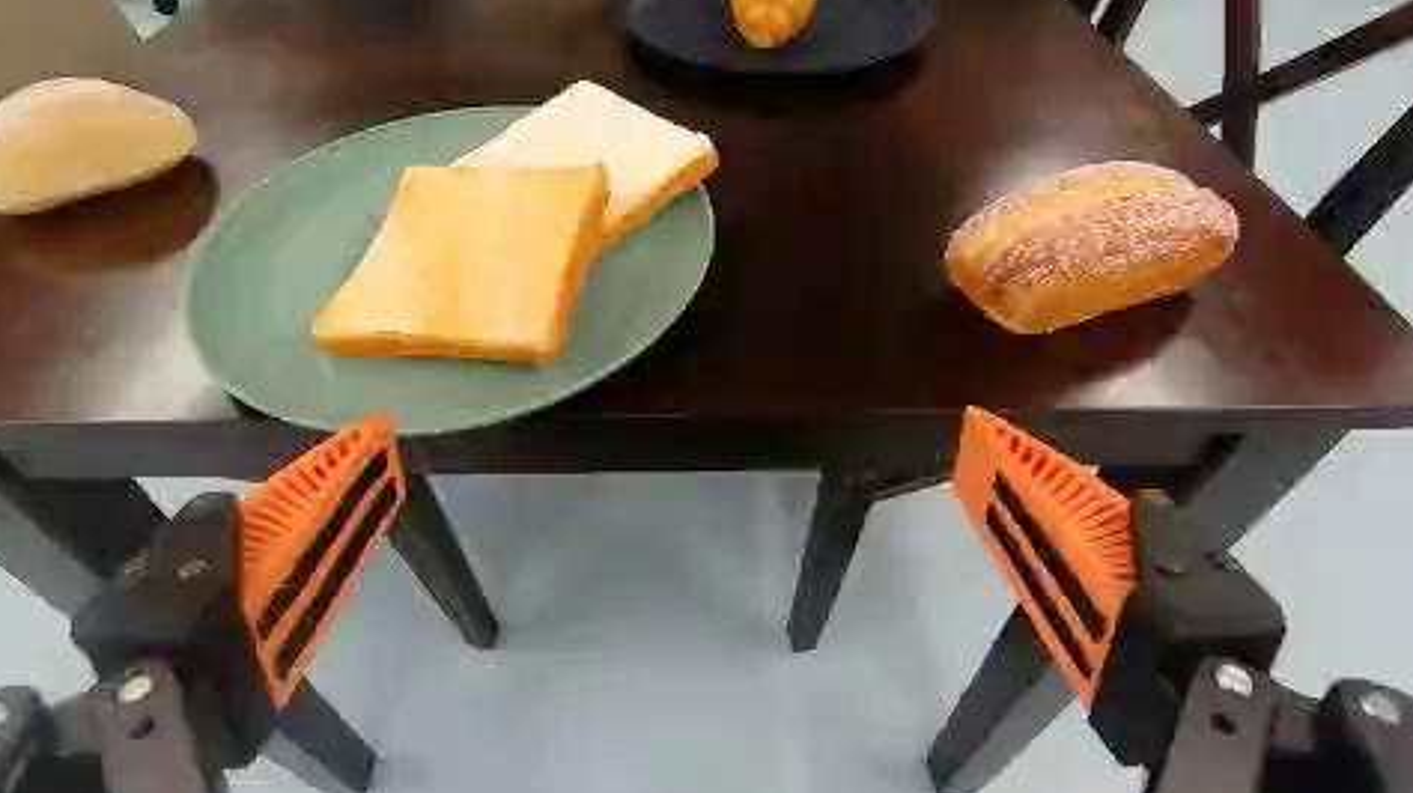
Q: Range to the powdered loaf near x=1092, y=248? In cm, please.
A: 30.0
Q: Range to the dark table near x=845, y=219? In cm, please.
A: 38.8
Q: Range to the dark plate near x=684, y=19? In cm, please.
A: 58.3
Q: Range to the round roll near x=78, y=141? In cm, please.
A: 36.8
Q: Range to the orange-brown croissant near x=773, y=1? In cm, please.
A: 53.1
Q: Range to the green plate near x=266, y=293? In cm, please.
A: 32.5
